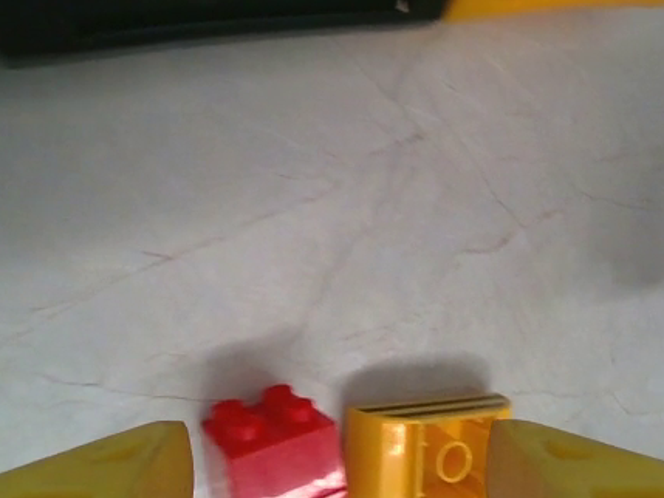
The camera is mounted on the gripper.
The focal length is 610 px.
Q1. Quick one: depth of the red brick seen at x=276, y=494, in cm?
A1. 16.2 cm

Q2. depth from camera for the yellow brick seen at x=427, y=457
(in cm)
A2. 19.7 cm

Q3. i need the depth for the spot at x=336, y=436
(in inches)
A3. 6.6 in

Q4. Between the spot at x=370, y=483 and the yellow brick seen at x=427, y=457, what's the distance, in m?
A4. 0.020 m

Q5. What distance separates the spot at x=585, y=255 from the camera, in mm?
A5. 252 mm

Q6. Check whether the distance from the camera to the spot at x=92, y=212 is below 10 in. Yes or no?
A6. yes

